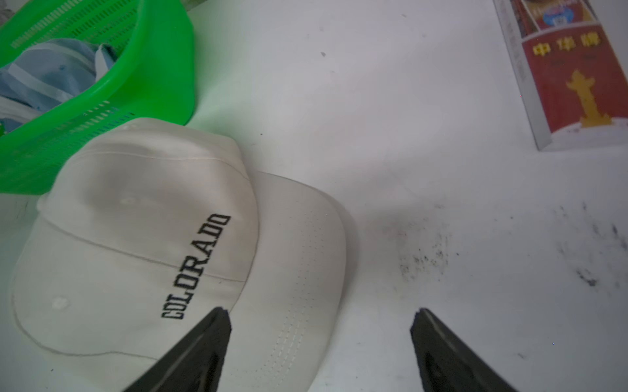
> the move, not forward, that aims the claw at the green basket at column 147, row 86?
Move 16.9 centimetres to the left and 8.0 centimetres up to align with the green basket.
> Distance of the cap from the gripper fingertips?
Looks like 11.9 centimetres.
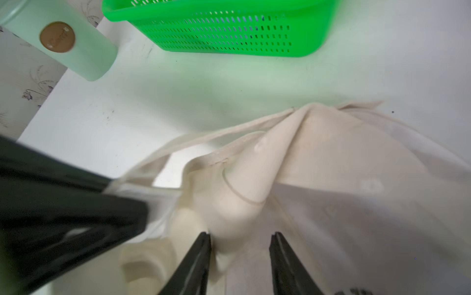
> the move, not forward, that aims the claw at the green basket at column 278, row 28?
Move 4.3 centimetres to the right and 11.5 centimetres up to align with the green basket.
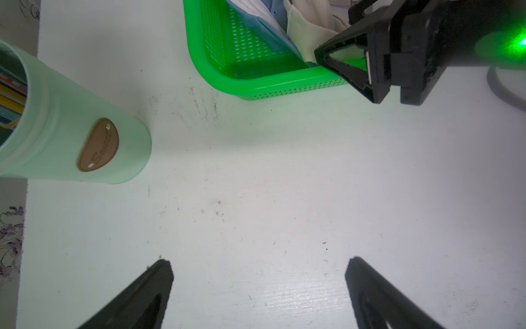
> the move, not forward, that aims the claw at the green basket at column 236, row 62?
Move 3.8 centimetres to the left and 8.8 centimetres up to align with the green basket.
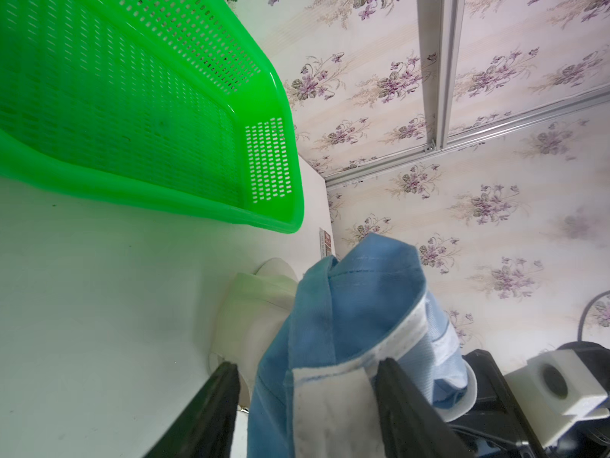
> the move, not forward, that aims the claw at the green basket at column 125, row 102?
Move 19.7 centimetres to the left and 7.4 centimetres up to align with the green basket.
